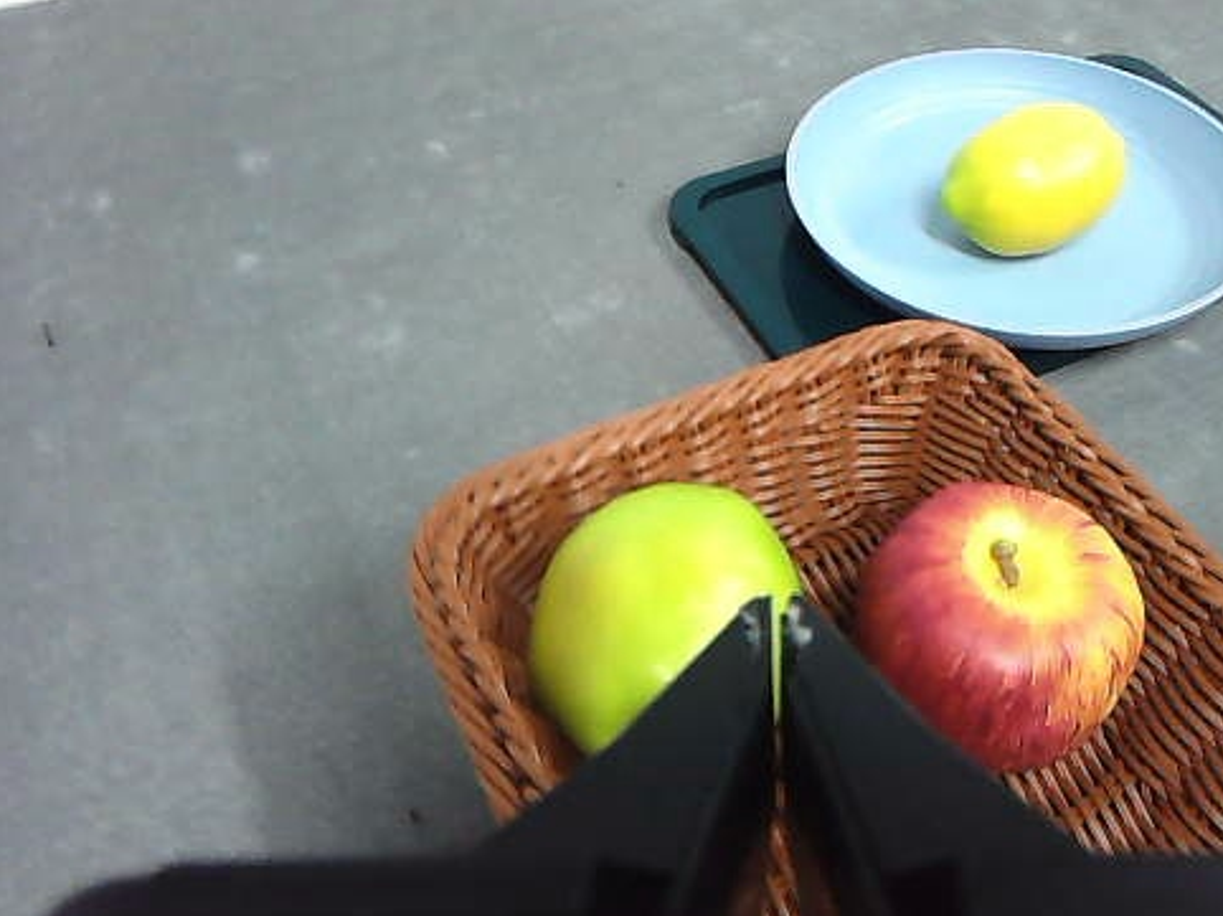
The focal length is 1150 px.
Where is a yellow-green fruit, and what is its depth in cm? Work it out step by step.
Position in the image: (1039, 173)
Edges: (973, 240), (1099, 114)
Apparent size = √((1099 − 973)² + (240 − 114)²) = 178 px
True size ≈ 7.3 cm
Distance = focal length × true size / apparent size = 1150 × 7.3 / 178 = 47.2 cm
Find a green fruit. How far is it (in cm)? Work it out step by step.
Position in the image: (643, 584)
Edges: (533, 681), (753, 506)
Apparent size = √((753 − 533)² + (681 − 506)²) = 281 px
True size ≈ 7.3 cm
Distance = focal length × true size / apparent size = 1150 × 7.3 / 281 = 29.9 cm
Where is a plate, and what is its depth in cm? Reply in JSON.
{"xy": [1183, 229], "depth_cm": 51.3}
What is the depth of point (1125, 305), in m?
0.477
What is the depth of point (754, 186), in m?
0.531
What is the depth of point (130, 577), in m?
0.380
